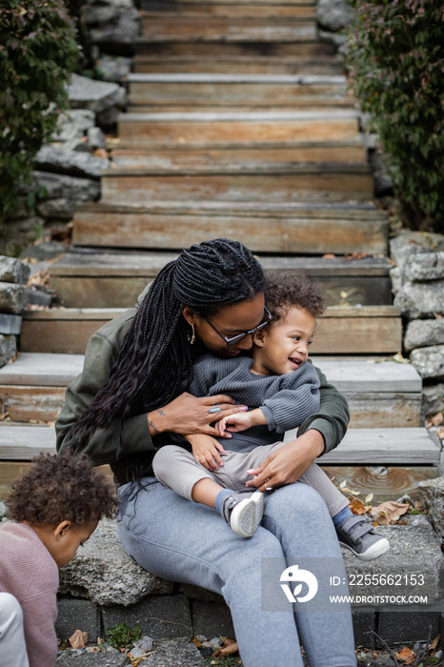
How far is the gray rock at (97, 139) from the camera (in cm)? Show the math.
Edges: (95, 126), (95, 149)
Physical span ≈ 19.6 cm
Apparent span = 149 - 126 = 23 px
Focal length ≈ 590 px
Depth = focal length × physical span / apparent span = 590 × 19.6 / 23 = 502.8 cm
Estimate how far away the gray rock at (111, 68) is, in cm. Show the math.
Edges: (95, 68), (130, 68)
Physical span ≈ 35.6 cm
Apparent span = 130 - 95 = 35 px
Depth = focal length × physical span / apparent span = 590 × 35.6 / 35 = 600.1 cm
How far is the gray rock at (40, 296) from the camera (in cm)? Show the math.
Edges: (26, 295), (52, 299)
Physical span ≈ 15.7 cm
Apparent span = √((52 - 26)² + (299 - 295)²) = 26 px
Depth = focal length × physical span / apparent span = 590 × 15.7 / 26 = 356.3 cm
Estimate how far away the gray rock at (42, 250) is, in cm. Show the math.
Edges: (19, 257), (66, 246)
Physical span ≈ 36.8 cm
Apparent span = √((66 - 19)² + (257 - 246)²) = 48 px
Depth = focal length × physical span / apparent span = 590 × 36.8 / 48 = 452.3 cm
